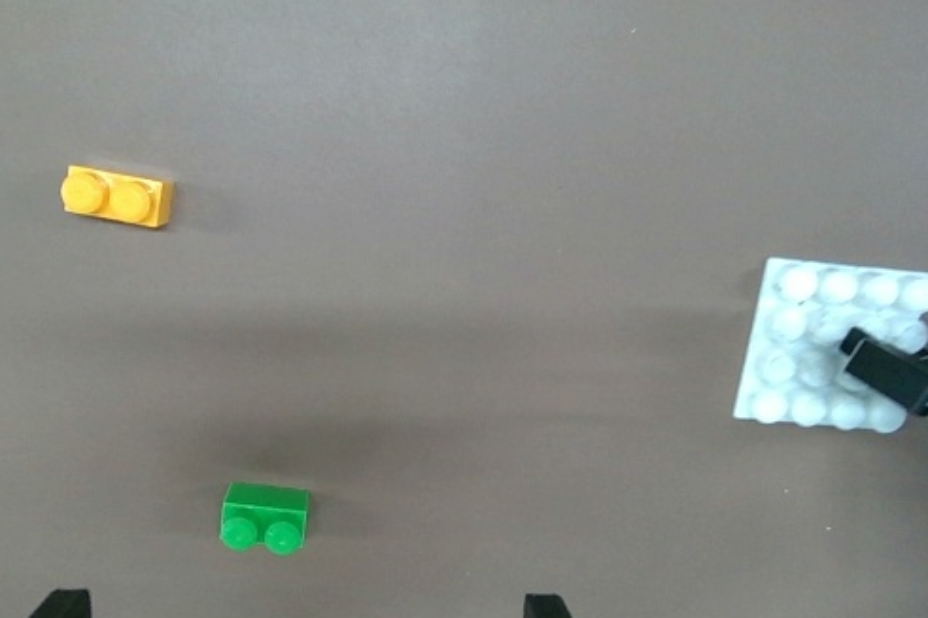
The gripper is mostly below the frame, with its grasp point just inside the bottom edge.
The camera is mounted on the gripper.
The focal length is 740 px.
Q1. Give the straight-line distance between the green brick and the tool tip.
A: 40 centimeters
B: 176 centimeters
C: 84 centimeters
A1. A

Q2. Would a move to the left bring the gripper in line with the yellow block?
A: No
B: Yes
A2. B

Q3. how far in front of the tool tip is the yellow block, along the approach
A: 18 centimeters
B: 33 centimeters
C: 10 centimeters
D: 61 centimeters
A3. B

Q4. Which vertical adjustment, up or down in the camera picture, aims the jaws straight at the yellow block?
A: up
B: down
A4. A

